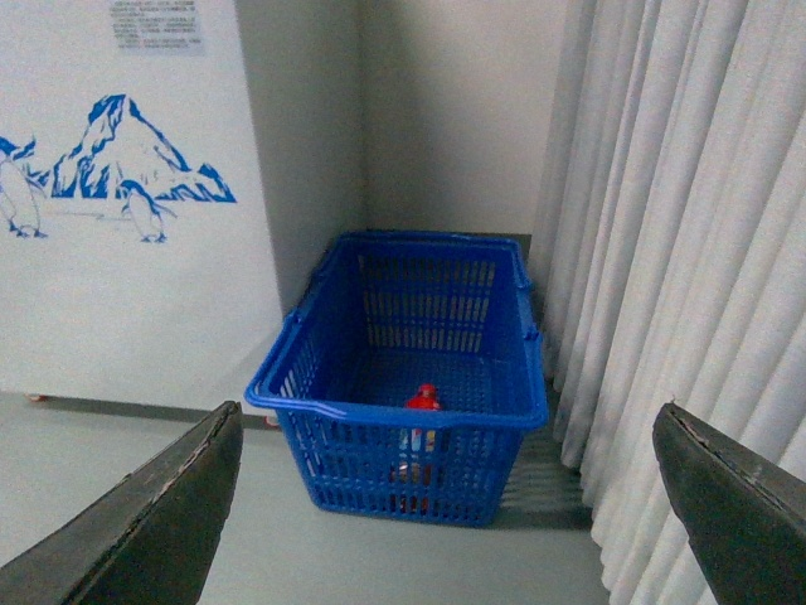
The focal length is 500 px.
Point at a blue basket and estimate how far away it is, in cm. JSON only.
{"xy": [401, 311], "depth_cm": 97.8}
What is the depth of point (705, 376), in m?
0.404
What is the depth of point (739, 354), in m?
0.362
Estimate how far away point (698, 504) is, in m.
0.087
